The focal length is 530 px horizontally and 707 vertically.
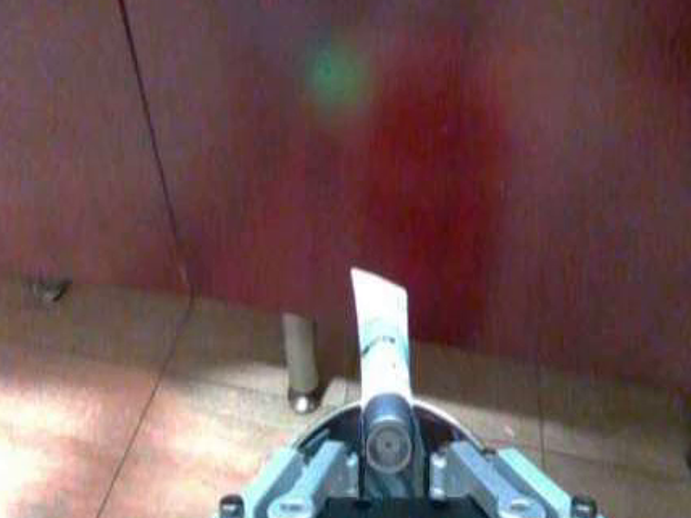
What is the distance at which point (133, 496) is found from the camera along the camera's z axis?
0.76 meters

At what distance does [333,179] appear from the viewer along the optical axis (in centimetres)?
53.8

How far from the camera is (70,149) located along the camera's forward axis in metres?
0.60

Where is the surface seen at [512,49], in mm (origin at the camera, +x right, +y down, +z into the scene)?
(139, -130, 432)

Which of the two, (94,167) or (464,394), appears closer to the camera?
(94,167)

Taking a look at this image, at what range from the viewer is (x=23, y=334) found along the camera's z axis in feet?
3.02

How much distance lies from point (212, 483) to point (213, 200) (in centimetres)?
34.5

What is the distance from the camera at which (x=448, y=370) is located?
0.84 m

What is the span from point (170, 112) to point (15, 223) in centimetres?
28.5

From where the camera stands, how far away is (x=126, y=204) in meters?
0.62

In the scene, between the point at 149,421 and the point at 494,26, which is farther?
the point at 149,421

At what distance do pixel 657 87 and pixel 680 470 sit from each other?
51.3cm

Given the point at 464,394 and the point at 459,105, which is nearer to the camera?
the point at 459,105

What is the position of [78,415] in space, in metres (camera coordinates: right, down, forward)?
(-0.417, 0.184, 0.829)

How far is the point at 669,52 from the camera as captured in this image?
1.326 ft

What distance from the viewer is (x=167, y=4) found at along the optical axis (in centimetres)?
48.4

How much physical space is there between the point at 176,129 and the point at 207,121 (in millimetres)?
38

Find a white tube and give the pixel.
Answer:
(380, 339)
